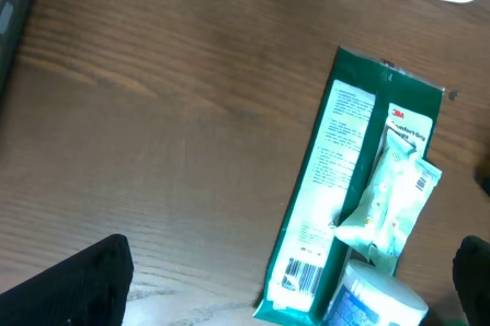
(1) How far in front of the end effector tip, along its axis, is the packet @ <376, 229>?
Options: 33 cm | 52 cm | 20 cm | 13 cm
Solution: 20 cm
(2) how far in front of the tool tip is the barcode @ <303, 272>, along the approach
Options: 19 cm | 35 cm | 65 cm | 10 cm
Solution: 19 cm
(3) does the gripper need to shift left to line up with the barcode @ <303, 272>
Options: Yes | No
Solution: No
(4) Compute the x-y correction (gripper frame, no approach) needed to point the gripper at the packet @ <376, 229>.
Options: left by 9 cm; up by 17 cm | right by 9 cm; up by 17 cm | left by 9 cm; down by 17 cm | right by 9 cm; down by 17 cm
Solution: right by 9 cm; down by 17 cm
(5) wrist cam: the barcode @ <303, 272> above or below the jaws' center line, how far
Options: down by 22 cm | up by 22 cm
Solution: down by 22 cm
